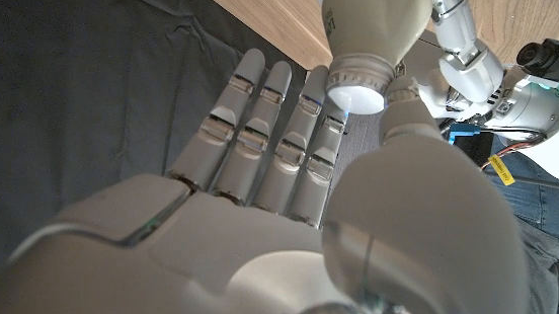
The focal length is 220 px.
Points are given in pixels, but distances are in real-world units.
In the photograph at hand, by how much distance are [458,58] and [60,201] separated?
599 millimetres

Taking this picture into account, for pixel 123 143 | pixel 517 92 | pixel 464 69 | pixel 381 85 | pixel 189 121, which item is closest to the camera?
pixel 381 85

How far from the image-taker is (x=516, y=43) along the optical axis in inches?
15.83

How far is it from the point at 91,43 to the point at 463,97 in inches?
21.56

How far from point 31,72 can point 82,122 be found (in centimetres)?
8.6

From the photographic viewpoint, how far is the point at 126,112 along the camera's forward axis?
0.452m

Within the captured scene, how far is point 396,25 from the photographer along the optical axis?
10.6cm

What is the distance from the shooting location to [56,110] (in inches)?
15.33

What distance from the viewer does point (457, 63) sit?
6.80 inches

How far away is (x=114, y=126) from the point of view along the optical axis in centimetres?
44.6

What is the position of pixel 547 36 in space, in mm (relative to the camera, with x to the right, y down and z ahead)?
(461, -191, 365)

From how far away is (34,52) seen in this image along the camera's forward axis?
361 mm

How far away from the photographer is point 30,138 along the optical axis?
1.241 feet

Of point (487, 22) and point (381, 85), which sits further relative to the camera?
point (487, 22)

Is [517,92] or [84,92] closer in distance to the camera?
[517,92]

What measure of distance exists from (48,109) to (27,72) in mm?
54

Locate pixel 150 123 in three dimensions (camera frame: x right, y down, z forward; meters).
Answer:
(-0.268, -0.066, 0.484)
